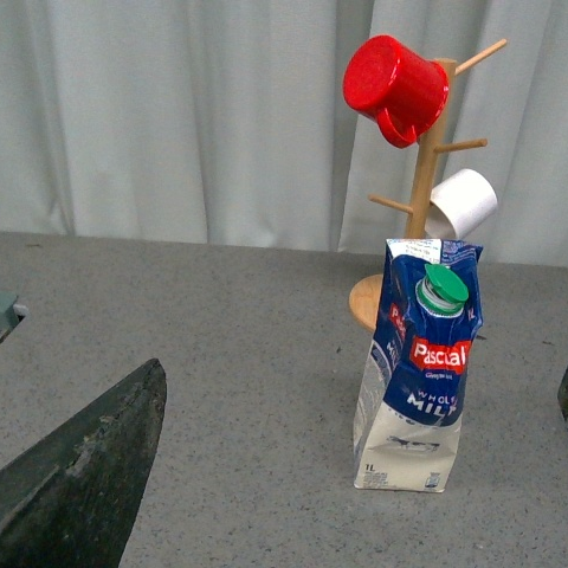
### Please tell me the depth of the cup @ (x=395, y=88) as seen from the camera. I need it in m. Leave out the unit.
0.393

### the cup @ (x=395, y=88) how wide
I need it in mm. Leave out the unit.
67

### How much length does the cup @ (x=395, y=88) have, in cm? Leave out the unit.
9.3

